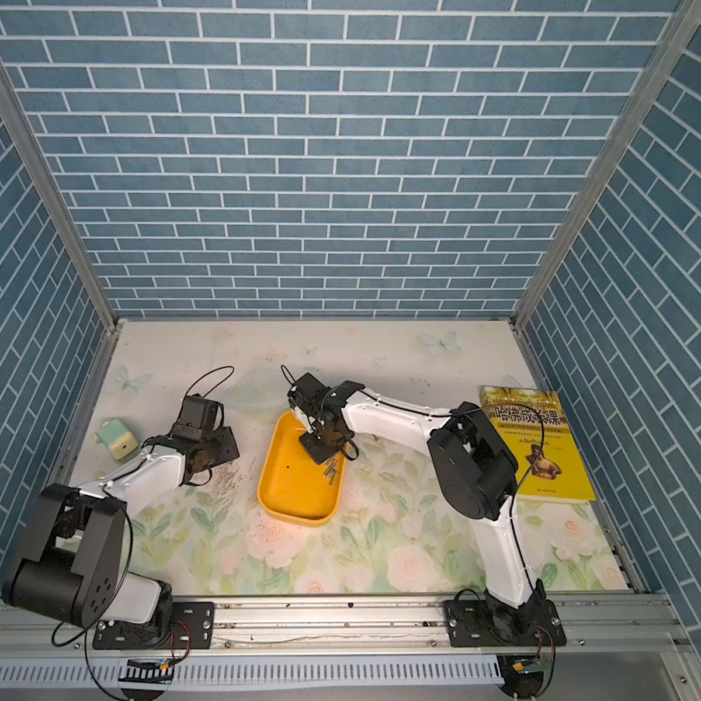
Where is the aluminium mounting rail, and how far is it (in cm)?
(593, 623), 77.0 cm
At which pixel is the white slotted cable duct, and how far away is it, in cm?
(4, 673), 70.9 cm
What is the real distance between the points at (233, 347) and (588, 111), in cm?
93.3
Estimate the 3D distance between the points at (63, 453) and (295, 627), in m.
0.66
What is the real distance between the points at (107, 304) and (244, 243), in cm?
44.6
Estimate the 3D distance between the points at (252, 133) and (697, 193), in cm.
79.7
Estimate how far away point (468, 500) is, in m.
0.55
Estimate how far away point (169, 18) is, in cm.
73.0
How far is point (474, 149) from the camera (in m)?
0.91
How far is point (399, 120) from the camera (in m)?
0.85
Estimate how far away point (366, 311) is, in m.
1.26
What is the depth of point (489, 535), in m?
0.59
